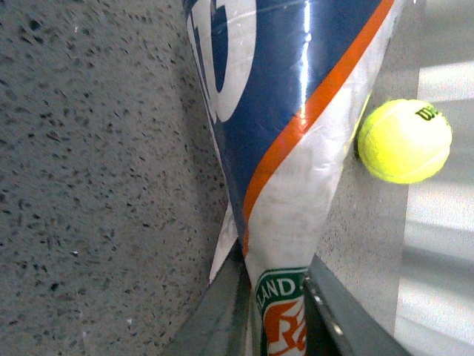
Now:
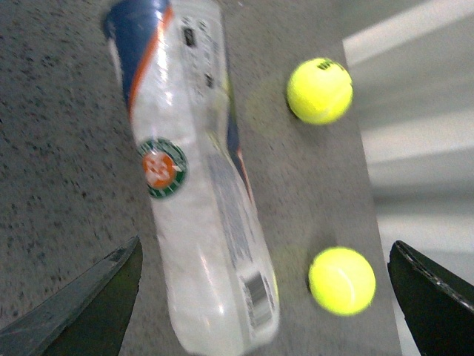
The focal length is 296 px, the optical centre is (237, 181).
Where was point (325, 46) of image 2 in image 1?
[404, 74]
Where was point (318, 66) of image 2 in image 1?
[419, 113]
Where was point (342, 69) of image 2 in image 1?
[446, 123]
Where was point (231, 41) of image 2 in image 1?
hidden
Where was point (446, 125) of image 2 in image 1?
out of view
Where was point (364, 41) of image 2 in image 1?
[447, 78]
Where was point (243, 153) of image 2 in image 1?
hidden
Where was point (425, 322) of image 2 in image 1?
on the gripper
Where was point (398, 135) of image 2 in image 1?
[454, 197]
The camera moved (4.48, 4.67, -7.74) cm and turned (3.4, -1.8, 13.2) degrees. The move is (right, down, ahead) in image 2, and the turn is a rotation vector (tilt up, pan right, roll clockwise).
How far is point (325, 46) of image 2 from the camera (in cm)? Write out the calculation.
In image 1: (404, 74)
Lens distortion: small
With the camera's turn undone = (404, 74) rotated by (-3.4, 1.8, -13.2) degrees = (385, 56)
Disparity in x = 385 - 325 = 60 px
Pixels from centre = 385 - 237 = 148 px
Depth = (focal length × move right - pixels from centre × move ahead) / disparity = (296 × 4.48 - 148 × (-7.74)) / 60 = (1326.08 - (-1145.52)) / 60 = 2471.6 / 60 = 41.2 cm
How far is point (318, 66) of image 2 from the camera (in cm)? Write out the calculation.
In image 1: (419, 113)
Lens distortion: small
With the camera's turn undone = (419, 113) rotated by (-3.4, 1.8, -13.2) degrees = (410, 89)
Disparity in x = 410 - 318 = 92 px
Pixels from centre = 410 - 237 = 173 px
Depth = (focal length × move right - pixels from centre × move ahead) / disparity = (296 × 4.48 - 173 × (-7.74)) / 92 = (1326.08 - (-1339.02)) / 92 = 2665.1 / 92 = 29.0 cm
